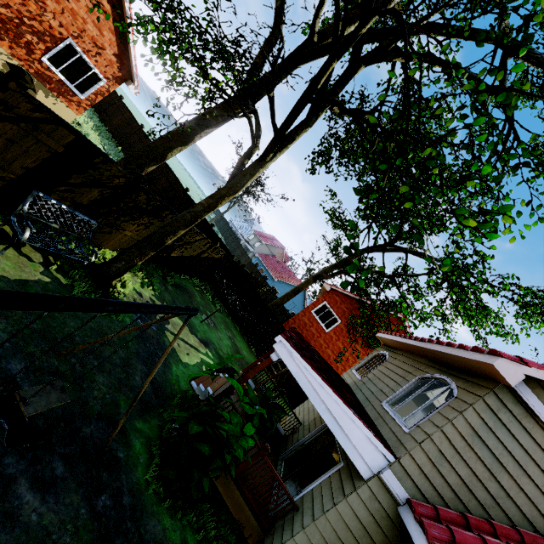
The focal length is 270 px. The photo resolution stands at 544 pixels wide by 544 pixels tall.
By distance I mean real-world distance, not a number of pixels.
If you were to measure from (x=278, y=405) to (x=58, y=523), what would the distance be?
383 cm

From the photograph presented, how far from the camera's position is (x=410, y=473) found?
514 centimetres

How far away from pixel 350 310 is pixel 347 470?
1603 centimetres

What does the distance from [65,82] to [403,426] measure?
17.3m

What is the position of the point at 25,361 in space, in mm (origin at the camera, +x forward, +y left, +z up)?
(4094, 3716, -1350)

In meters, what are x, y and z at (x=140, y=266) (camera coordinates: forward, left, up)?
(9.95, 4.81, 0.20)

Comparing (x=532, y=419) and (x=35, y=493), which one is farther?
(x=532, y=419)

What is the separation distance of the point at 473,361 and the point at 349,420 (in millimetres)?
2875

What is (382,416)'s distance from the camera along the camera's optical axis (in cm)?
704

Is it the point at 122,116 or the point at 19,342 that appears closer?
the point at 19,342

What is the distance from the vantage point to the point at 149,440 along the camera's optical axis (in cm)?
510

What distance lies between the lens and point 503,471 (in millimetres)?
4984

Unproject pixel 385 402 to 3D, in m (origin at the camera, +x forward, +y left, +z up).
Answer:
(7.59, -3.16, -3.64)

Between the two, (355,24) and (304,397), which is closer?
(355,24)

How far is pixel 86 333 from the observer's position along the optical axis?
5547 millimetres

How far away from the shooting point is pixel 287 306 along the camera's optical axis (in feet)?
154

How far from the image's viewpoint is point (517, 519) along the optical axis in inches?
190

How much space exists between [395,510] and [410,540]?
46 centimetres

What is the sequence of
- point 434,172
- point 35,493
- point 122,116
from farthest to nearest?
point 122,116, point 35,493, point 434,172

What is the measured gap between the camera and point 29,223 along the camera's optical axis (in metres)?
5.00

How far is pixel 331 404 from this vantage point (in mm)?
5555

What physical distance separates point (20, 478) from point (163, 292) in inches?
294

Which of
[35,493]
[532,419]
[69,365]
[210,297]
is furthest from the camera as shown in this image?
[210,297]
